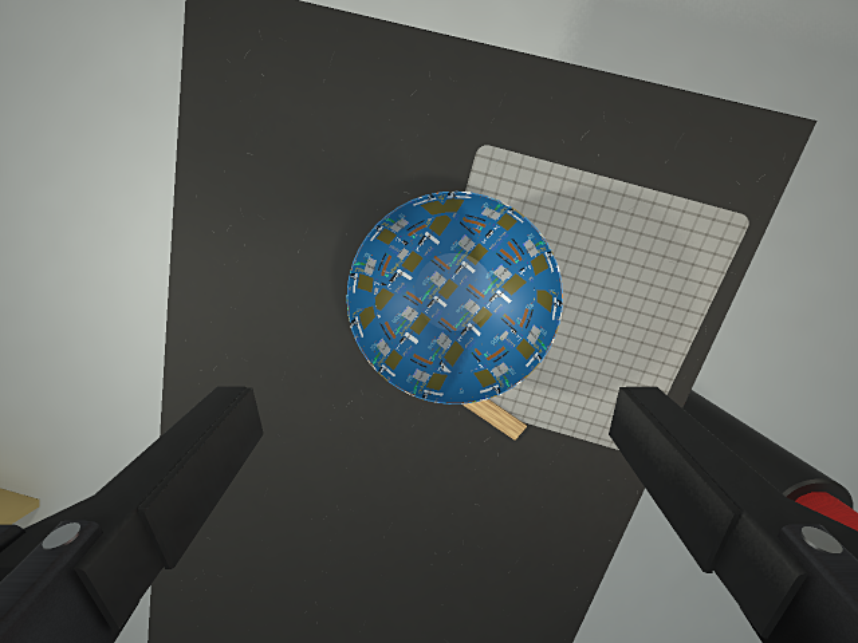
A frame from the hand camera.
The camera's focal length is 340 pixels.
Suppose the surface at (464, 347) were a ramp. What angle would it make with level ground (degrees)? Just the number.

40

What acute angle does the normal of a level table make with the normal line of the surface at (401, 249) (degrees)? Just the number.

46

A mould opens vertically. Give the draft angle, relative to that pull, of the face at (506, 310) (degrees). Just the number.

51

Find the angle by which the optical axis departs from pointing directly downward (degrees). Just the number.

14

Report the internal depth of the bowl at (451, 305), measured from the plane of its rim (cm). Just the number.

8.5

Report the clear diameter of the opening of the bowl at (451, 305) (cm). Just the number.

21.1

